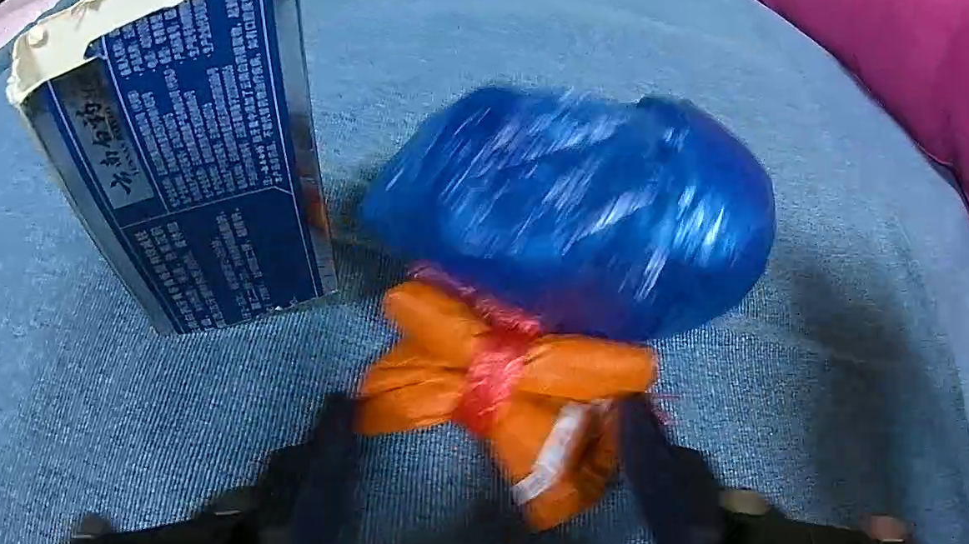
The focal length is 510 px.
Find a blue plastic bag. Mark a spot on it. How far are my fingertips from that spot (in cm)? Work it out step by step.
Where the fingertips would meet: at (483, 405), depth ≈ 13.1 cm
Blue plastic bag: at (611, 220), depth ≈ 9.4 cm
Forward = object depth - fingertip depth = 9.4 - 13.1 = -3.7 cm
Right of the fingertips ≈ 2.4 cm
Down from the fingertips ≈ -4.4 cm
Straight-line distance = sqrt(forward^2 + right^2 + down^2) = sqrt((-3.7)^2 + 2.4^2 + (-4.4)^2) = 6.2 cm
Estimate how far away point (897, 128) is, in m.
0.28
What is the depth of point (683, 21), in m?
0.29
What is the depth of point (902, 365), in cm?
15.3
